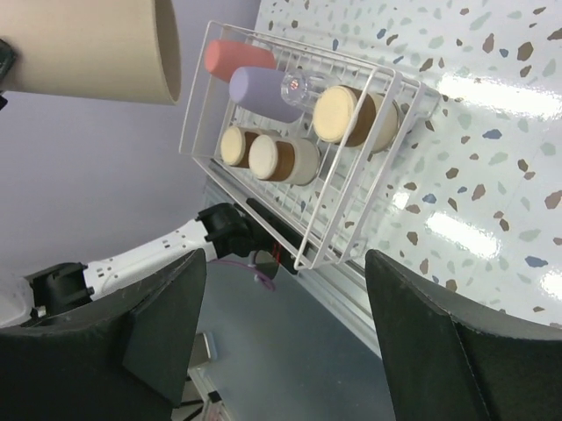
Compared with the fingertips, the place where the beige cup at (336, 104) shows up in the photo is higher.
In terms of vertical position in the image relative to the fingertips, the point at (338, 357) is further down.
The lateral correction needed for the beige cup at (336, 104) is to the right.
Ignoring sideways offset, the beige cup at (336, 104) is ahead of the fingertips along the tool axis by 10 inches.
